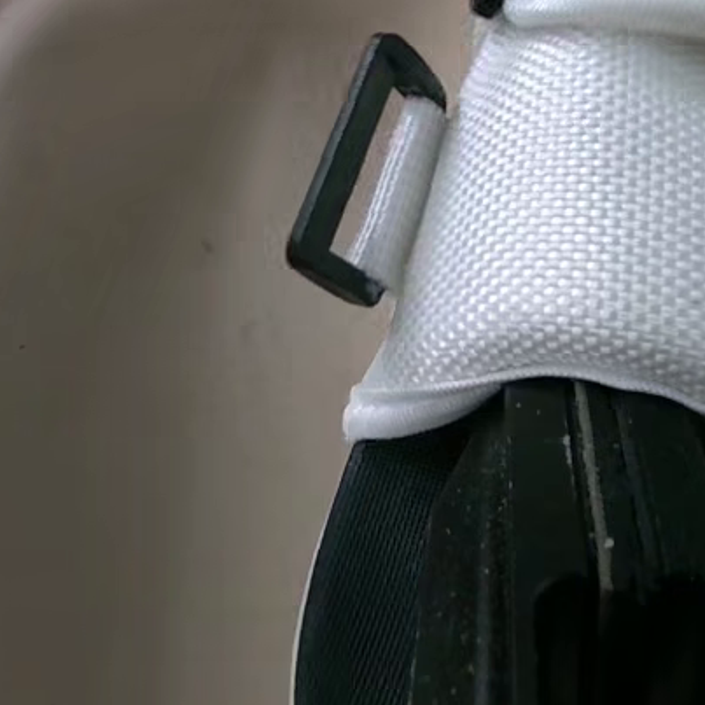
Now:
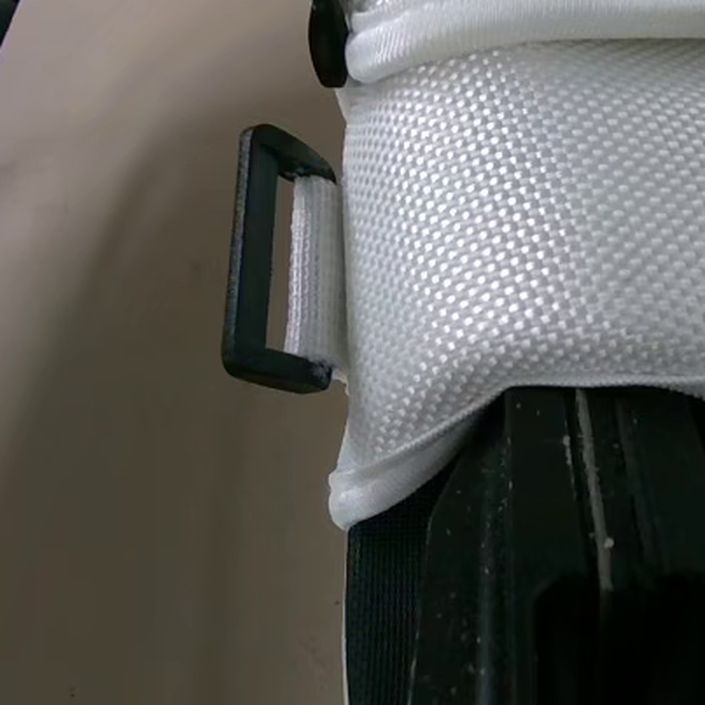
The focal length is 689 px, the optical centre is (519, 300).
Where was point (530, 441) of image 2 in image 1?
on the gripper
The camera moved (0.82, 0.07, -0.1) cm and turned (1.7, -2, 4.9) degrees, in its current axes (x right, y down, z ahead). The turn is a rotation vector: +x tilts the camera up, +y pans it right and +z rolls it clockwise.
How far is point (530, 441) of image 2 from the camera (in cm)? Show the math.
In image 1: it moves with the camera, so can't triangulate
Depth ~ 6.2 cm
